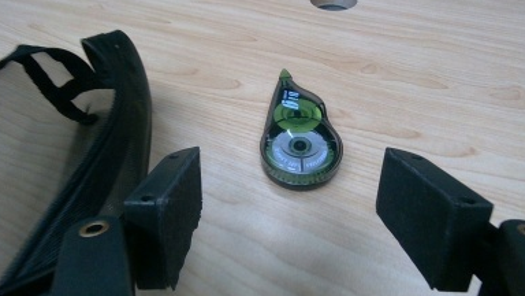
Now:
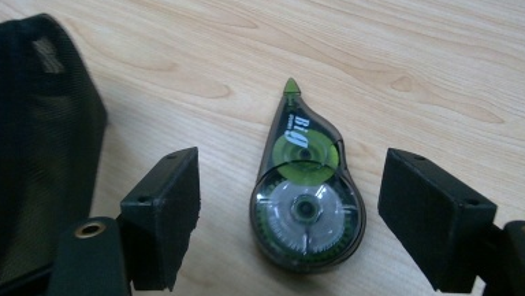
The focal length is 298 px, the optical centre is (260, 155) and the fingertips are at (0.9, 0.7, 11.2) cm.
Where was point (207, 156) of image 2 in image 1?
[226, 126]
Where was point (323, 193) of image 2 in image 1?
[311, 136]
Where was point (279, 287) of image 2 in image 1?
[285, 200]
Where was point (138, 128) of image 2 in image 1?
[174, 112]
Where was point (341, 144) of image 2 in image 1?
[322, 106]
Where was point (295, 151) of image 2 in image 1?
[290, 112]
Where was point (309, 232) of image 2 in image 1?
[303, 158]
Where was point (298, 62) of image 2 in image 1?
[289, 60]
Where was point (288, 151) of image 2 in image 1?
[285, 113]
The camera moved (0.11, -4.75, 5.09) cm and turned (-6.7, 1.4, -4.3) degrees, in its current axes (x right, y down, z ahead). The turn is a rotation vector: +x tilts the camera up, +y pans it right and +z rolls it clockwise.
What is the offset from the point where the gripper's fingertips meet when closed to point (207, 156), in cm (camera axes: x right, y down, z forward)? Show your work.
In image 1: (226, 126)
Lens distortion: small
Corrected for the turn = (226, 126) rotated by (6.7, -1.4, 4.3) degrees = (222, 87)
Parallax in y = 87 - 156 = -69 px
Pixels from centre = 87 - 155 = -68 px
Depth = (focal length * move down - pixels from centre * move ahead) / parallax = (298 * (-4.75) - (-68) * 5.09) / (-69) = (-1415.5 - (-346.12)) / (-69) = -1069.38 / (-69) = 15.5 cm
Right of the camera = (x - centre x) * depth / focal length = (207 - 260) * 15.5 / 298 = -2.8 cm
Down from the camera = (y - centre y) * depth / focal length = (156 - 155) * 15.5 / 298 = 0.1 cm
Offset = (right, down, depth) - fingertips = (-2.8, 0.1, 15.5) - (0.9, 0.7, 11.2) = (-3.7, -0.6, 4.3) cm
Would closing now pinch that exact spot? no
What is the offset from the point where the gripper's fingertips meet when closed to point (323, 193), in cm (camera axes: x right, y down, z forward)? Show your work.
In image 1: (311, 136)
Lens distortion: small
Corrected for the turn = (311, 136) rotated by (6.7, -1.4, 4.3) degrees = (307, 104)
Parallax in y = 104 - 193 = -89 px
Pixels from centre = 104 - 155 = -51 px
Depth = (focal length * move down - pixels from centre * move ahead) / parallax = (298 * (-4.75) - (-51) * 5.09) / (-89) = (-1415.5 - (-259.59)) / (-89) = -1155.91 / (-89) = 13.0 cm
Right of the camera = (x - centre x) * depth / focal length = (323 - 260) * 13.0 / 298 = 2.7 cm
Down from the camera = (y - centre y) * depth / focal length = (193 - 155) * 13.0 / 298 = 1.7 cm
Offset = (right, down, depth) - fingertips = (2.7, 1.7, 13.0) - (0.9, 0.7, 11.2) = (1.8, 1.0, 1.8) cm
Would closing now pinch that exact spot? maybe
